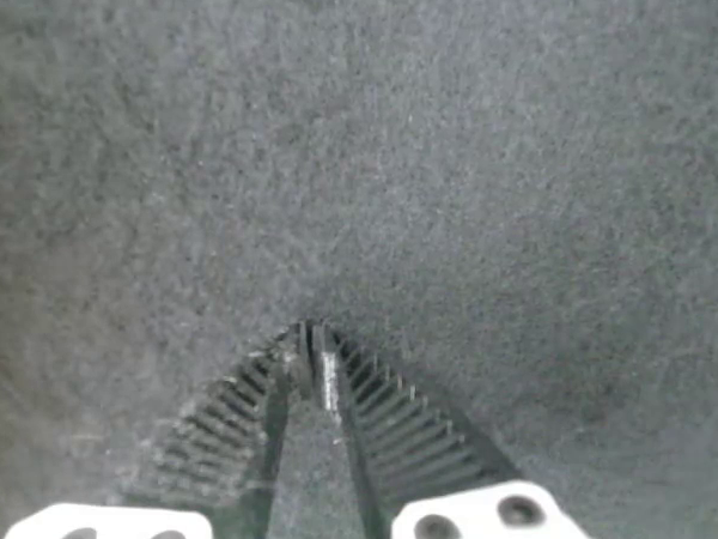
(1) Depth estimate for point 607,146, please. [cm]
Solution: 11.1 centimetres
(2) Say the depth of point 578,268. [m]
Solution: 0.118 metres
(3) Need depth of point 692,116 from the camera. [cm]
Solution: 11.0 centimetres
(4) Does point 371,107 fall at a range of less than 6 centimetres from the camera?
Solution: no
